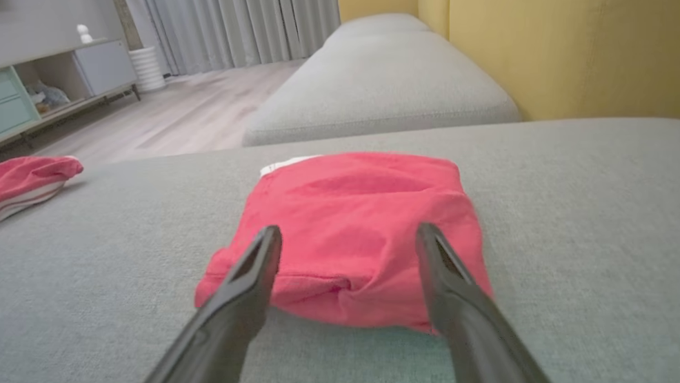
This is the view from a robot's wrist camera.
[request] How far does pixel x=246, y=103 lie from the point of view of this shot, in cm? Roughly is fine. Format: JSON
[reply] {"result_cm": 231}
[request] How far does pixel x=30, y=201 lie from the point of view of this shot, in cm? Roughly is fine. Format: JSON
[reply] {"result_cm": 39}
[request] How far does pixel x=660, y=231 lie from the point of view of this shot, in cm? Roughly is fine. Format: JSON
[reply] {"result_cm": 22}
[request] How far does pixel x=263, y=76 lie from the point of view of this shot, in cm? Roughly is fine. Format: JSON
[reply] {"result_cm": 315}
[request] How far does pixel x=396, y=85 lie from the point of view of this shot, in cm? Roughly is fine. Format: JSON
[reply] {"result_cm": 71}
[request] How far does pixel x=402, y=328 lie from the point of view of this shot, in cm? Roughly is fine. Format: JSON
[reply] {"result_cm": 19}
